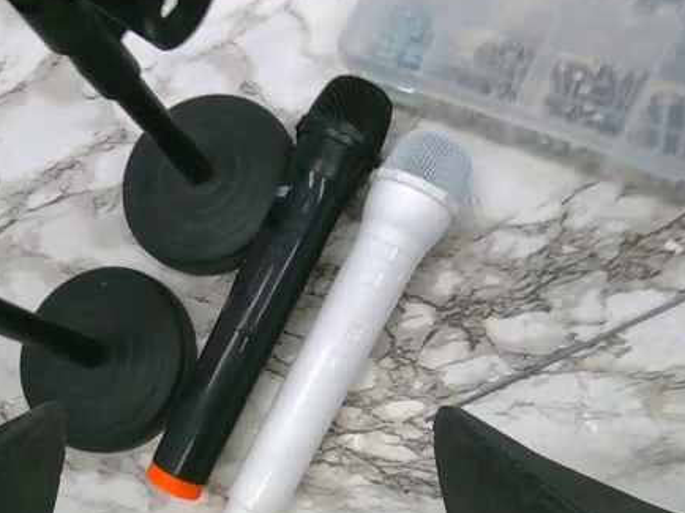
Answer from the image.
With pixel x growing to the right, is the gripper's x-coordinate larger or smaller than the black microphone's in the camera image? smaller
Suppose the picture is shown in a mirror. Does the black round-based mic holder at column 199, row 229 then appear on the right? yes
